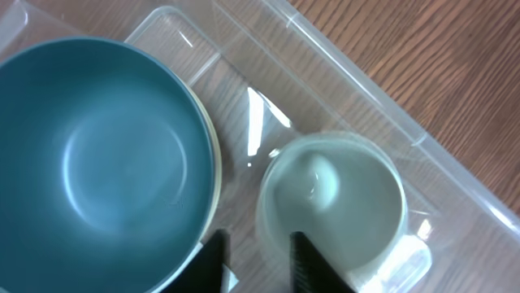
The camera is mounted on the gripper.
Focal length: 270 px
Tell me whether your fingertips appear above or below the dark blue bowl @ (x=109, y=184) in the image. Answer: below
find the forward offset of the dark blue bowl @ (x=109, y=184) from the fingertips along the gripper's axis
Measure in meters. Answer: around 0.120 meters
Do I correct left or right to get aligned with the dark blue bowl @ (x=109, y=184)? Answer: left
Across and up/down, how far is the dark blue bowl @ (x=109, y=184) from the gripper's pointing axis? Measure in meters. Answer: left by 0.132 meters, then down by 0.057 meters
